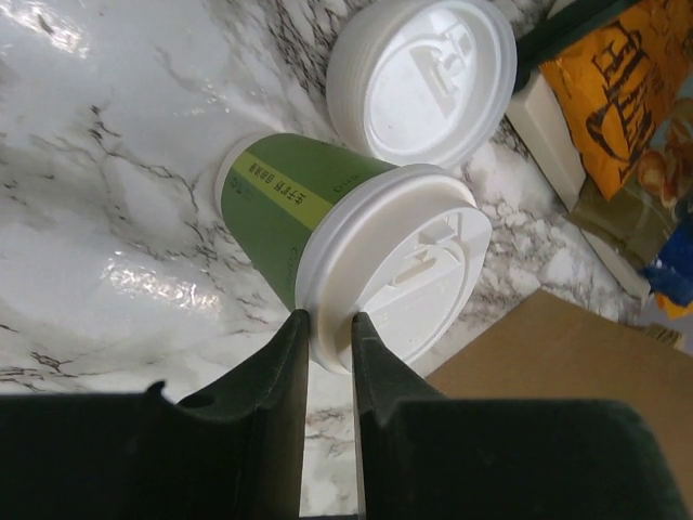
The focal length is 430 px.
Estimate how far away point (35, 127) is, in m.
0.17
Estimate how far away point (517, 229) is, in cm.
41.3
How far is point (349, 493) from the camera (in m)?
0.40
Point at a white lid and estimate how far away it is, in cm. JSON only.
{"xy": [397, 251], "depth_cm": 13.6}
